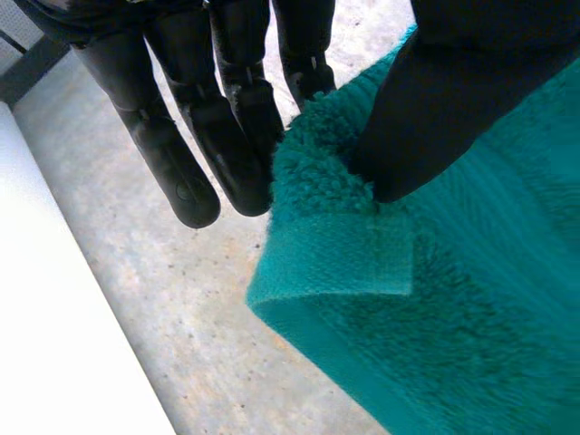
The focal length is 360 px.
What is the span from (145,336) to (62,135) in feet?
2.11

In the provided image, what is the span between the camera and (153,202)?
0.76 meters

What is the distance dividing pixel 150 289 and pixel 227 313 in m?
0.18

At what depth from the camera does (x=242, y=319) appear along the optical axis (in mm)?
595

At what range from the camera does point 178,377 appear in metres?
0.60

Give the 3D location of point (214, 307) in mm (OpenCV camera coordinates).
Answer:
(-134, 152, 620)

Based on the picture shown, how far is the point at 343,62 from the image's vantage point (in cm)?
64.3

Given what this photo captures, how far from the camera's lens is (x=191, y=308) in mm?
634

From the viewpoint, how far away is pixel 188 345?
610 mm

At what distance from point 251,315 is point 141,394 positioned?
234 mm

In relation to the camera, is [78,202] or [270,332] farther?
[78,202]

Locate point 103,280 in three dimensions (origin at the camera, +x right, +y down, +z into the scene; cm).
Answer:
(-38.5, 12.4, 72.8)

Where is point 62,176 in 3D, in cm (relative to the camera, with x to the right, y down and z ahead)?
(-57.4, -11.1, 88.8)

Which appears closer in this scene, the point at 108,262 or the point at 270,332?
the point at 270,332

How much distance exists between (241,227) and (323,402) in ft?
1.06

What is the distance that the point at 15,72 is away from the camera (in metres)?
0.99

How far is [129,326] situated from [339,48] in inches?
25.71

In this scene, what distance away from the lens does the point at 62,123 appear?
97.7 cm

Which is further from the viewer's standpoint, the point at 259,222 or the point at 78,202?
the point at 78,202

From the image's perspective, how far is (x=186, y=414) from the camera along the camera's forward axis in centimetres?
56.9

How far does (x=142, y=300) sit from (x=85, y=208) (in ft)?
0.98
